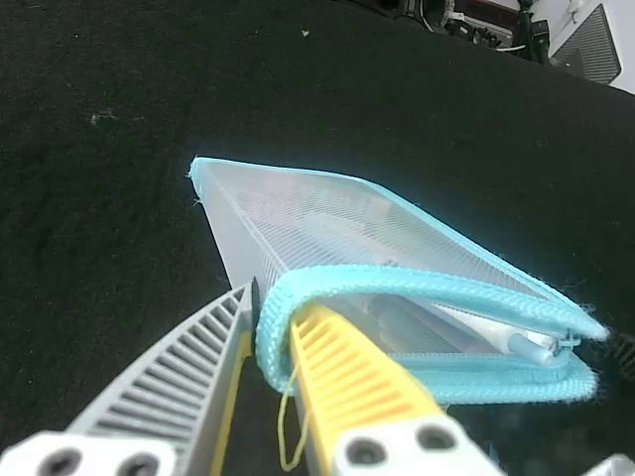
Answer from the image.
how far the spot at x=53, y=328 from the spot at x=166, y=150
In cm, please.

17.4 cm

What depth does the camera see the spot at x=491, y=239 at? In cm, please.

36.0 cm

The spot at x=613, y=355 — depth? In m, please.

0.303 m

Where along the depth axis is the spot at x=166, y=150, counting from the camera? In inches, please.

15.5 in

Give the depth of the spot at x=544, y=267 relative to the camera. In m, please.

0.347 m

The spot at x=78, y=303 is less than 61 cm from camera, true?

yes

